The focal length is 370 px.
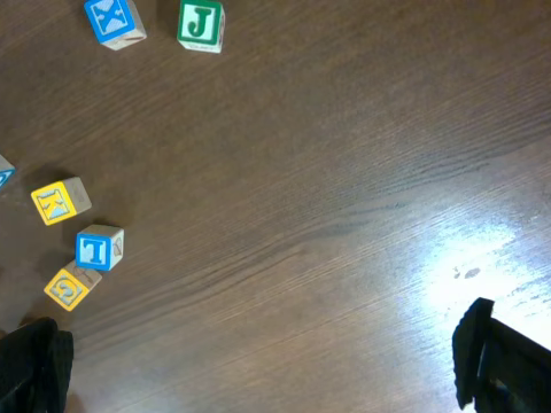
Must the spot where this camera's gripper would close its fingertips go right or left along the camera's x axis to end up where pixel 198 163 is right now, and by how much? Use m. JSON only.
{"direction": "left", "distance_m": 0.060}

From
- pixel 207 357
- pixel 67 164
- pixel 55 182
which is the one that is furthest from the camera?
pixel 207 357

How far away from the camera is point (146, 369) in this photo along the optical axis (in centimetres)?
36.4

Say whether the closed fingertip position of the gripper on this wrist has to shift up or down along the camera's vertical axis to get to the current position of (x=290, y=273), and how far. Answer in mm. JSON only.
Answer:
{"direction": "down", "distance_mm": 28}

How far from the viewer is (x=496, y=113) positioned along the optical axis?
0.33m

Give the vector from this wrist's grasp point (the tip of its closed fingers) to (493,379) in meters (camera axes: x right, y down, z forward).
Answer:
(0.055, 0.003, -0.011)

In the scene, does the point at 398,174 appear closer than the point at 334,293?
Yes

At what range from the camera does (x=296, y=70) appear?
0.31 meters

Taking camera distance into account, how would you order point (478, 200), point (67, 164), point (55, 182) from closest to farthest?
1. point (55, 182)
2. point (67, 164)
3. point (478, 200)

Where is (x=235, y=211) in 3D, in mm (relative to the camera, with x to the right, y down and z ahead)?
(-36, 5, 333)

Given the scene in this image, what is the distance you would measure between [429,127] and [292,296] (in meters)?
0.19

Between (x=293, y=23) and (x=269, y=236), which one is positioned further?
(x=269, y=236)

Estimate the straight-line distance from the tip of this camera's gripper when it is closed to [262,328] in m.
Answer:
0.28

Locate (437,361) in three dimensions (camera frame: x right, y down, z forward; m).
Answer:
(0.157, 0.151, 0.375)

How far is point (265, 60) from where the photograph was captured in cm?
30.7

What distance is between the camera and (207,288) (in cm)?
34.8

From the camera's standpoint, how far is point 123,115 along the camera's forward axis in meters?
0.31

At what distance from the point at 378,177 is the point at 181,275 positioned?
0.20m

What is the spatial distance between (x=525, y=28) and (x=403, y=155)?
0.439ft

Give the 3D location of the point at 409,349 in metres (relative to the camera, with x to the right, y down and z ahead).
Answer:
(0.128, 0.138, 0.370)

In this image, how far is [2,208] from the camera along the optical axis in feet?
1.06

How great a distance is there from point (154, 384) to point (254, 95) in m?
0.30

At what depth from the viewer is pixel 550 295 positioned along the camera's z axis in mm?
364

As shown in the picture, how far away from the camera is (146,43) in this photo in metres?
0.30

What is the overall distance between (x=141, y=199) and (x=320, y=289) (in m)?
0.18

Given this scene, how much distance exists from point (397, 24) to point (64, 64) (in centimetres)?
27.7

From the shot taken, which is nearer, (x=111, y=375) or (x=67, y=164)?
(x=67, y=164)
